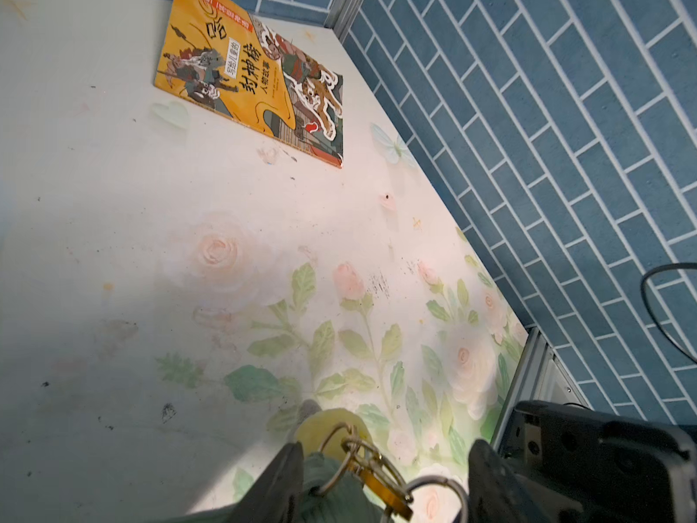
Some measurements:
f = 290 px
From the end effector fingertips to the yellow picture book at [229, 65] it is 44.9 centimetres.
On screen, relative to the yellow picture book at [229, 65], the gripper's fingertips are lower.
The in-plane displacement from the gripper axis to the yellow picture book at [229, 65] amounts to 19.3 centimetres left and 14.6 centimetres up.
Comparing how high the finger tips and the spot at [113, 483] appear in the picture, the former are higher.
